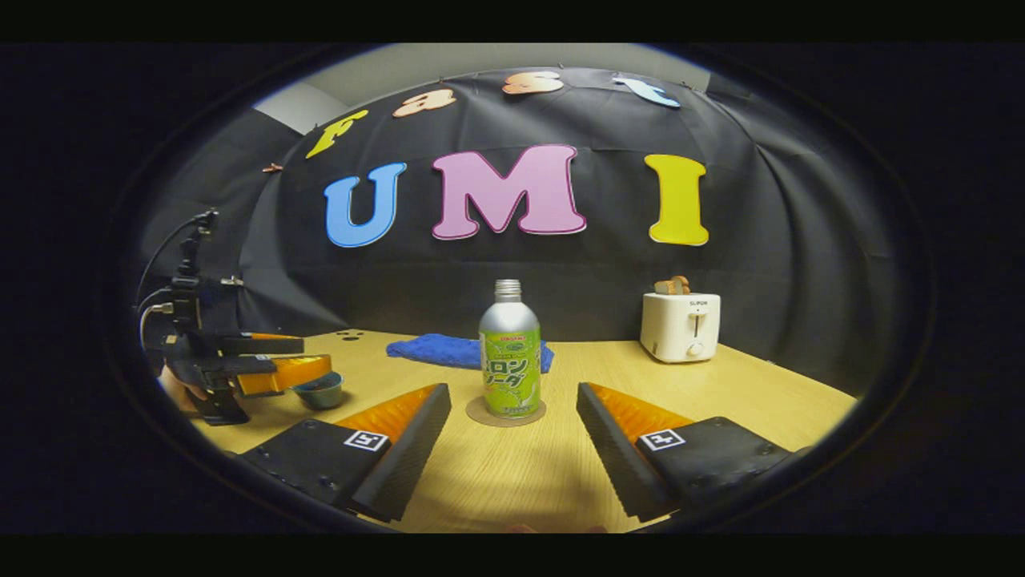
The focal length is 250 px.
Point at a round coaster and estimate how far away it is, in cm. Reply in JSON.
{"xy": [478, 413], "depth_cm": 28.7}
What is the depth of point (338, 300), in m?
0.69
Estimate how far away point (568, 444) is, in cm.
21.8
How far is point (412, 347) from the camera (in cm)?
53.0
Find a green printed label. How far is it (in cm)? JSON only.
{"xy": [510, 349], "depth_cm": 25.6}
